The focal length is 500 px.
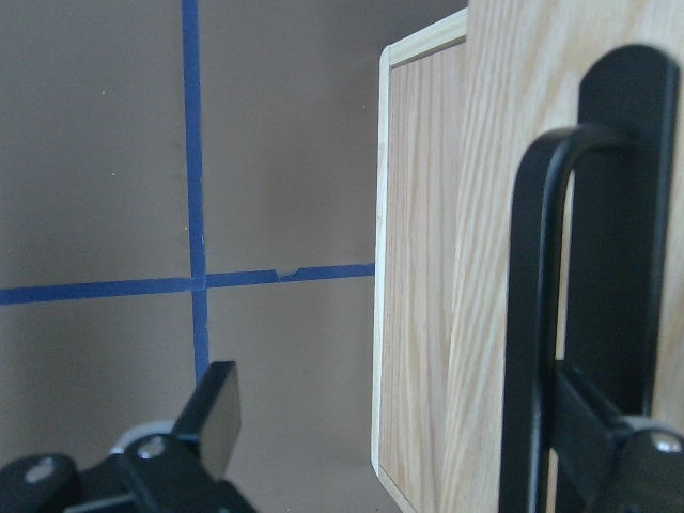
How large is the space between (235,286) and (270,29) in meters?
0.178

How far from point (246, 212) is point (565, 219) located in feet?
0.779

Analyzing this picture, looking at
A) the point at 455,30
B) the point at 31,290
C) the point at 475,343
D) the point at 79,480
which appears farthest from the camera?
the point at 31,290

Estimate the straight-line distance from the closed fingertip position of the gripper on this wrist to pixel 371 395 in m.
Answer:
0.270

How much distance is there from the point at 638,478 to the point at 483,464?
0.145m

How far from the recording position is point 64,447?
334mm

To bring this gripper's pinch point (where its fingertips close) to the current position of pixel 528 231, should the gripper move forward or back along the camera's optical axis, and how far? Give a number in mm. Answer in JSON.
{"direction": "back", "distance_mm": 25}

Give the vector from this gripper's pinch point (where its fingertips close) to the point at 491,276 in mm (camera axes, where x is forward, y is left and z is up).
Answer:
(53, -48, 30)

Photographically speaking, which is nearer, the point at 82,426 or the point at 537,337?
the point at 537,337

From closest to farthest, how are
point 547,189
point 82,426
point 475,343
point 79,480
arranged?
point 79,480 → point 547,189 → point 475,343 → point 82,426

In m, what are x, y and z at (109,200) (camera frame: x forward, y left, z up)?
(0.317, 0.153, 0.035)

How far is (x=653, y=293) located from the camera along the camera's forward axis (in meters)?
0.140

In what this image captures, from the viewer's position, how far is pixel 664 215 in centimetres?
13.9

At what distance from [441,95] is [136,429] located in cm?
30.2

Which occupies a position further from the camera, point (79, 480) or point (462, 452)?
point (462, 452)

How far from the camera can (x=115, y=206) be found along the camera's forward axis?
12.57 inches

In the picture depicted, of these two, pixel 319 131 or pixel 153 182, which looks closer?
pixel 153 182

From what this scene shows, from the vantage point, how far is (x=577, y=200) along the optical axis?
159mm

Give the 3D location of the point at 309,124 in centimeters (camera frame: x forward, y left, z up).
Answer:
(35.6, 2.9, 9.3)

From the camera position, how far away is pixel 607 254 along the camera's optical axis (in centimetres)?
15.0

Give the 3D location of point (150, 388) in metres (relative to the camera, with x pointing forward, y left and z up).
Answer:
(0.348, 0.140, -0.093)

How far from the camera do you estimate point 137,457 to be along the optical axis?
9.6 cm

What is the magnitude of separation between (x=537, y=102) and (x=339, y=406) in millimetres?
296

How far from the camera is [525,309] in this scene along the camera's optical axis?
136 mm

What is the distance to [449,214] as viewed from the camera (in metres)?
0.296

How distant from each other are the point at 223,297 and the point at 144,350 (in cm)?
6.3

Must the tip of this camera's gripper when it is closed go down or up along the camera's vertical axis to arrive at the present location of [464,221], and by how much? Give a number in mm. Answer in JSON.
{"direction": "up", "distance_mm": 54}
